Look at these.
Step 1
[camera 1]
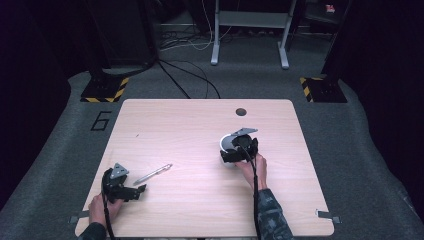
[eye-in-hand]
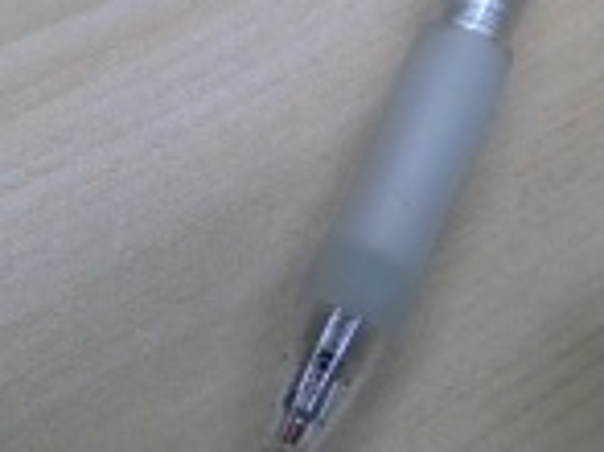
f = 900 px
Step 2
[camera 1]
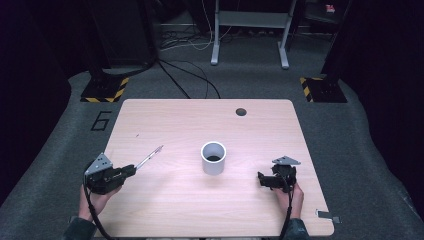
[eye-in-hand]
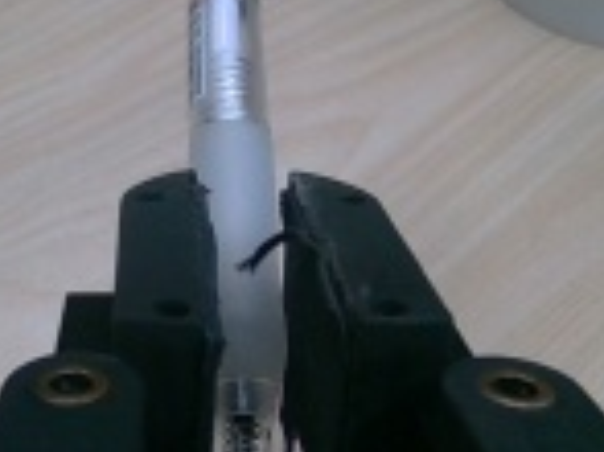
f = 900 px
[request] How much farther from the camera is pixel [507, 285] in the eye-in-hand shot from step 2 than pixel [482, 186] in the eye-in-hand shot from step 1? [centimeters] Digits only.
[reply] 13.4
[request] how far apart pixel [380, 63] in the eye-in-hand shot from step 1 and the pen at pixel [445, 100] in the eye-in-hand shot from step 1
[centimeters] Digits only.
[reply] 1.6
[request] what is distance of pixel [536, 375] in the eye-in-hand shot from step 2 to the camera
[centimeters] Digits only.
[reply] 7.9
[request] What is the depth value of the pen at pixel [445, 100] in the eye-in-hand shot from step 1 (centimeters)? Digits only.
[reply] 10.7
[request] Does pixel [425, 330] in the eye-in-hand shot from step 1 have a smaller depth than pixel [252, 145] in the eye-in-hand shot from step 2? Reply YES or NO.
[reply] YES
